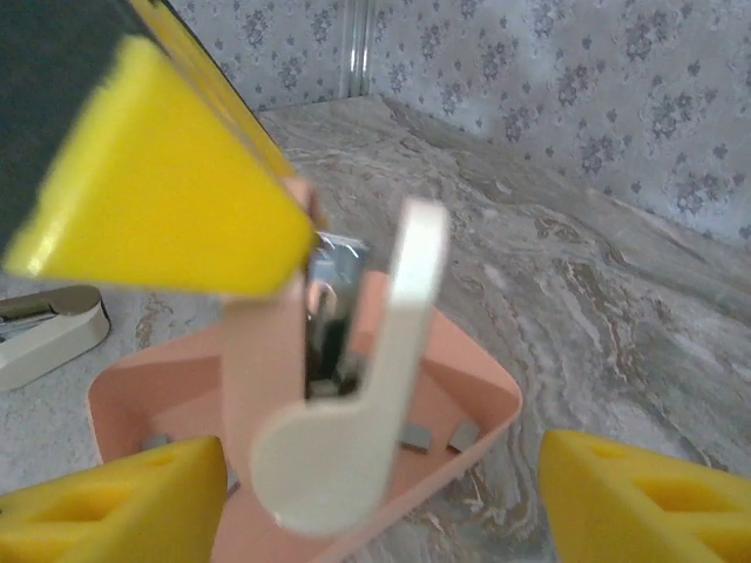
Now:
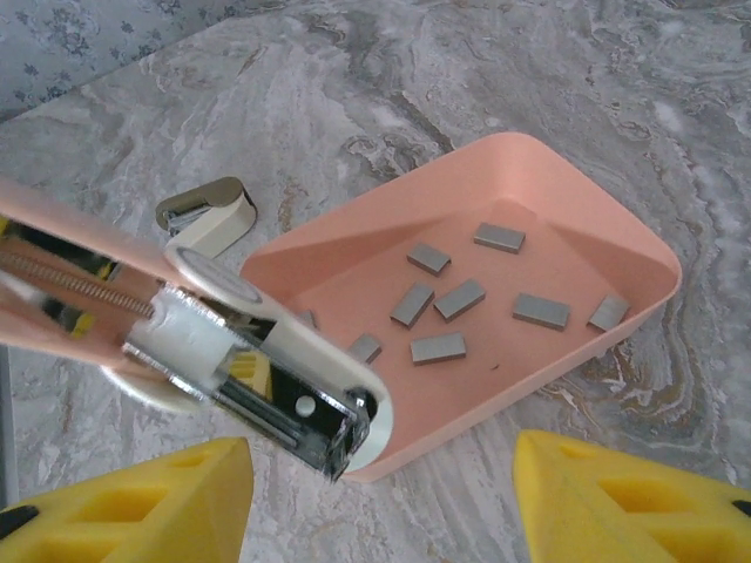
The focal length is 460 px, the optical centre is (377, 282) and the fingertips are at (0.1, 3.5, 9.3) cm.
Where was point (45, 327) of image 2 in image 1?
out of view
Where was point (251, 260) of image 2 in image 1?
[104, 375]
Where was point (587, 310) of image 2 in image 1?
[446, 434]
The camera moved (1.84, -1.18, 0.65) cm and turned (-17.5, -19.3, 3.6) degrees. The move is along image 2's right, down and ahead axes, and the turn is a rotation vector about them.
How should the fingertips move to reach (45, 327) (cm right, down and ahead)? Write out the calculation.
Match in image 1: out of view, so can't triangulate
Depth ≈ 8.5 cm
Right of the camera = (x − centre x) × depth / focal length = (45 − 377) × 8.5 / 460 = -6.1 cm
Down from the camera = (y − centre y) × depth / focal length = (327 − 282) × 8.5 / 460 = 0.8 cm
Offset = (right, down, depth) − fingertips = (-6.1, 0.8, 8.5) − (0.1, 3.5, 9.3) = (-6.2, -2.7, -0.8) cm
Between the fingers? no
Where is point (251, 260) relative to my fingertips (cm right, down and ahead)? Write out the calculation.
Match in image 1: (104, 375)
Lens distortion: small
Corrected for the turn = (104, 375) rotated by (17.5, 19.3, -3.6) degrees = (289, 239)
Shift in x = 289 − 251 = 38 px
Pixels from centre = 289 − 377 = -88 px
Depth = (focal length × move right − pixels from centre × move ahead) / shift = (460 × 1.84 − (-88) × 0.65) / 38 = (846.4 − (-57.2)) / 38 = 903.6 / 38 = 23.8 cm
Right of the camera = (x − centre x) × depth / focal length = (251 − 377) × 23.8 / 460 = -6.5 cm
Down from the camera = (y − centre y) × depth / focal length = (260 − 282) × 23.8 / 460 = -1.1 cm
Offset = (right, down, depth) − fingertips = (-6.5, -1.1, 23.8) − (0.1, 3.5, 9.3) = (-6.6, -4.6, 14.5) cm
Between the fingers? no
